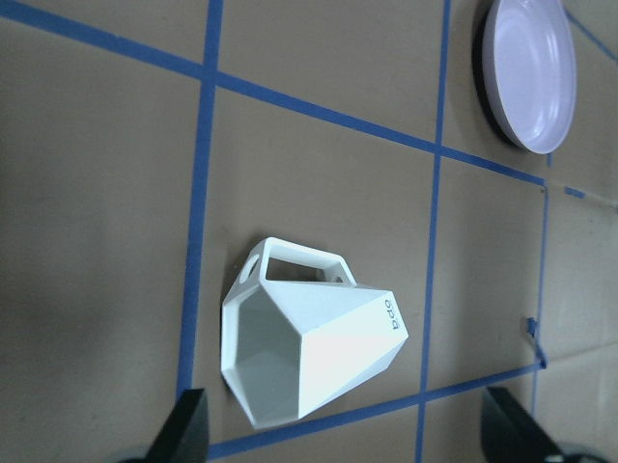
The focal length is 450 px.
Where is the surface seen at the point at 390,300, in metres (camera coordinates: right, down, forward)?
(0.053, 0.048, 0.307)

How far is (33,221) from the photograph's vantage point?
0.217 metres

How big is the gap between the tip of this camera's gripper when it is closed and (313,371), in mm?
79

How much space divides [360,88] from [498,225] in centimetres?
25.0

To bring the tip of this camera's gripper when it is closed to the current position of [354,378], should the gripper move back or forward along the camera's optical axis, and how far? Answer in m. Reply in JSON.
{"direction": "forward", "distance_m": 0.104}

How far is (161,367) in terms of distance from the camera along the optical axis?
0.259m

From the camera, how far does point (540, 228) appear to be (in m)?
0.572

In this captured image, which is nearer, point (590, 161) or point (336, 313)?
point (336, 313)

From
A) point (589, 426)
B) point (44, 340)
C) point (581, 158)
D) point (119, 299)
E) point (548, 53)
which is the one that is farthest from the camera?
point (589, 426)

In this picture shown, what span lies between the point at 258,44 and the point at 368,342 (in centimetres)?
20.6

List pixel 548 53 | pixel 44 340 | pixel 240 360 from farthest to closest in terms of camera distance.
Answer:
pixel 548 53
pixel 240 360
pixel 44 340

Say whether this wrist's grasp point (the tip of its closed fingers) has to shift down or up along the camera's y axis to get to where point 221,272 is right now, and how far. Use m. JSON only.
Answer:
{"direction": "up", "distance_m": 0.032}

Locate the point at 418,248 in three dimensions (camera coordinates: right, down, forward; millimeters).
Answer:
(97, 16, 412)

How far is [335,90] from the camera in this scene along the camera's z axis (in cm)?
34.1

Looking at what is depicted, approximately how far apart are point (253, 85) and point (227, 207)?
0.083m

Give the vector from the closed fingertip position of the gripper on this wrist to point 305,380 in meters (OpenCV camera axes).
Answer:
(-0.016, 0.020, 0.072)

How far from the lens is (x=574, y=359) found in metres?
0.658

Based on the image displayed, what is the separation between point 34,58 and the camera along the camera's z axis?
0.216m

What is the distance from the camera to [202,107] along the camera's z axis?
272 mm

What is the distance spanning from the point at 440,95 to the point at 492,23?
97 millimetres

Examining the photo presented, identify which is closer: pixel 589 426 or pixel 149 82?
pixel 149 82

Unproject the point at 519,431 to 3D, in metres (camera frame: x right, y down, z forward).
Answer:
(0.055, 0.054, 0.119)

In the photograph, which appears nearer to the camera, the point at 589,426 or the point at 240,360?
the point at 240,360

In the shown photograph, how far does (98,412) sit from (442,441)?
0.340m

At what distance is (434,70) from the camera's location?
41.9 cm

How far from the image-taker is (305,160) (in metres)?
0.324

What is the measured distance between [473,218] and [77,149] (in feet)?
1.245
